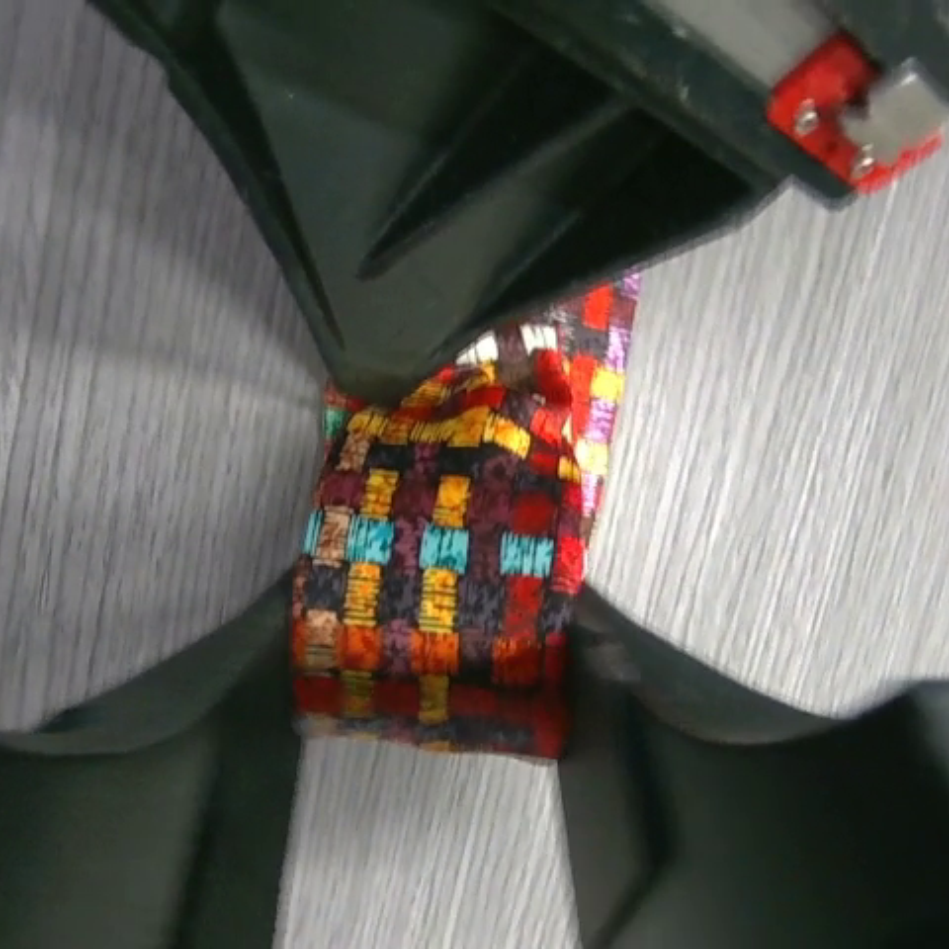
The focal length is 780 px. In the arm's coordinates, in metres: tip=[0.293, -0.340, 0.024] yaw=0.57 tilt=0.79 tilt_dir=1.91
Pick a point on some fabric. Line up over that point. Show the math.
Fabric: at (457, 495)
Where the gripper would land: (435, 573)
Gap right in the picture ≈ -0.003 m
Gap up in the picture ≈ 0.019 m
Picture right, in the arm's axes = (cos(yaw), sin(yaw)) = (cos(0.57), sin(0.57)) = (0.842, 0.540)
Picture up, in the arm's axes = (-sin(yaw), cos(yaw)) = (-0.540, 0.842)
Move = gap right · picture right + gap up · picture up = -0.003 · (0.842, 0.540) + 0.019 · (-0.540, 0.842) = (-0.013, 0.014) m
Target = tip + move = (0.293, -0.340) + (-0.013, 0.014) = (0.280, -0.326) m
Distance to move = √((-0.013)² + 0.014²) = 0.019 m
Already lined up (within 0.02 m)? 0.019 < 0.02, so yes
